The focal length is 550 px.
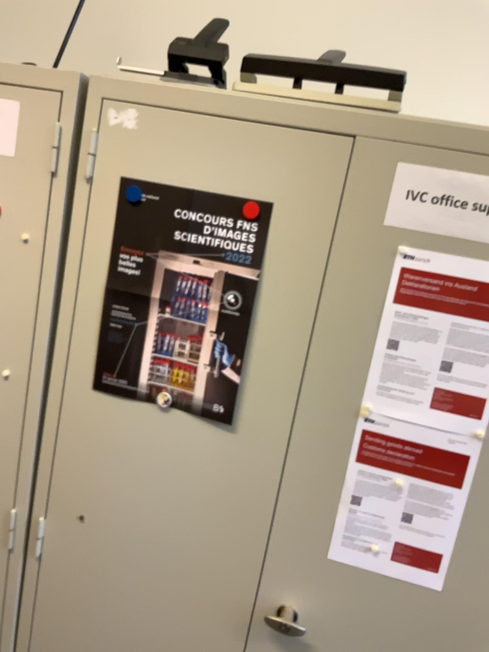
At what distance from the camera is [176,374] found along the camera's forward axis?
105 centimetres

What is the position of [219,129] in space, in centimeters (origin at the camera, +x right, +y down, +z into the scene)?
(-4, -34, 98)

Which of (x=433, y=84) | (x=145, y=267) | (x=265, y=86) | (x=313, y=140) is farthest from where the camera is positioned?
(x=433, y=84)

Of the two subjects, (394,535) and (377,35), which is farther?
(377,35)

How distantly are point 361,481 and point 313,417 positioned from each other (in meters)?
0.14

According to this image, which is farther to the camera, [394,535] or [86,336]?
[86,336]

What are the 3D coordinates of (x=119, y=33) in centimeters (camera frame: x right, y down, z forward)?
(-34, -79, 153)

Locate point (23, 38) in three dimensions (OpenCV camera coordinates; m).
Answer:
(-0.64, -0.81, 1.59)

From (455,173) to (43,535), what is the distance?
1083 mm

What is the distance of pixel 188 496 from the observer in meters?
1.09

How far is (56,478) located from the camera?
1.15 meters

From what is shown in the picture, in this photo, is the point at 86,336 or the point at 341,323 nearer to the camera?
the point at 341,323

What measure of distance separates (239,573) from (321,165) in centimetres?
79

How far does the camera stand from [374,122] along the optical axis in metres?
0.93

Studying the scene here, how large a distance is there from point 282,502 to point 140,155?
704 mm

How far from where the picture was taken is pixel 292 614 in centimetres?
107

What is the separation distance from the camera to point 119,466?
1.11 m

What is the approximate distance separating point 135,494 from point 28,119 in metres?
0.77

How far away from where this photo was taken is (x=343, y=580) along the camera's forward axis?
104cm

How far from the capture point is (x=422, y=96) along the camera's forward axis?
1.38 meters

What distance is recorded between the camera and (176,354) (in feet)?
3.44

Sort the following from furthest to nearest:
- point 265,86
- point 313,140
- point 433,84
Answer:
point 433,84, point 265,86, point 313,140

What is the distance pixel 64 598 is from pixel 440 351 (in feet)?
3.09
